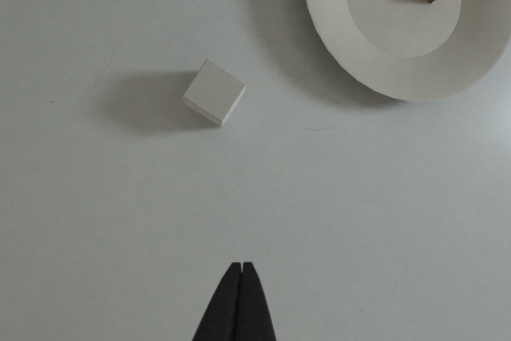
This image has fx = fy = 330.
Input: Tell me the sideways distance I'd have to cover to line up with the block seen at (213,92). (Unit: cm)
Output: Something like 2.4cm to the left.
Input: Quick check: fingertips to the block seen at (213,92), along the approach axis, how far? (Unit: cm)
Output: Approximately 12.7cm.
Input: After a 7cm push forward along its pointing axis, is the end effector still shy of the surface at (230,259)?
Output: Yes
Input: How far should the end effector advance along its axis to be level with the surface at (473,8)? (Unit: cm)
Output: Approx. 21.1cm.
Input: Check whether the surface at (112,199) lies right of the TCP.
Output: No
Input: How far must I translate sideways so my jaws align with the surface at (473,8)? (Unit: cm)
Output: About 19.0cm to the right.
